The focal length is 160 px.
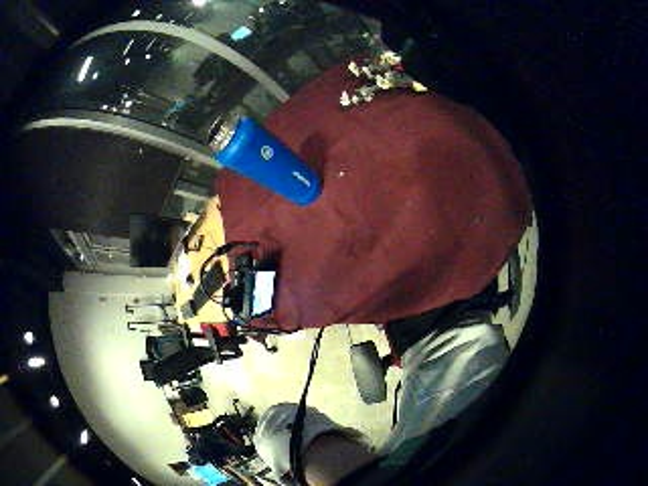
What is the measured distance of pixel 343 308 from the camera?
31.5 centimetres

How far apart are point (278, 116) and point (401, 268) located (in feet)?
2.08

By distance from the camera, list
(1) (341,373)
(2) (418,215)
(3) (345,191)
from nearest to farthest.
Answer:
(2) (418,215), (3) (345,191), (1) (341,373)

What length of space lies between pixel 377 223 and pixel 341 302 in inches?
7.26

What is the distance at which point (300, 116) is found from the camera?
42.3 centimetres

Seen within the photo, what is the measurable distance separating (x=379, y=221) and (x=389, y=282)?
12.4 centimetres

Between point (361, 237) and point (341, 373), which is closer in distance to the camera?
point (361, 237)

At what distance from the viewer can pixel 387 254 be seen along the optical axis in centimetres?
27.0

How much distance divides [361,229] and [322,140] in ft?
0.89

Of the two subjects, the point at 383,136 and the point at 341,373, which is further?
the point at 341,373

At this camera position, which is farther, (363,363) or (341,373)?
(341,373)

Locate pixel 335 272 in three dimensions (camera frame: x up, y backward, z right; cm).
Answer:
(-5.5, -33.4, 12.7)

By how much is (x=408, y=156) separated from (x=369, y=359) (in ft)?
1.71

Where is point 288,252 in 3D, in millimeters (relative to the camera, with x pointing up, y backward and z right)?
(-12, -416, 29)

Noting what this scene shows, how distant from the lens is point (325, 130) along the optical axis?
1.208 feet

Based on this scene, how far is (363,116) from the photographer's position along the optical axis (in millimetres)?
299

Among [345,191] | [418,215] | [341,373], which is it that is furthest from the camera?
[341,373]

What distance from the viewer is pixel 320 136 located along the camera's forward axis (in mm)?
376

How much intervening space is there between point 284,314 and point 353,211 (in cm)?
31.1

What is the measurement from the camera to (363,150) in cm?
30.5

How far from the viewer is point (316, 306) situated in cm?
35.3

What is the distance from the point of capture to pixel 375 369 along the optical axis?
0.32 metres

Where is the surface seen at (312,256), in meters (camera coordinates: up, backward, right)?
(-0.021, -0.371, 0.084)
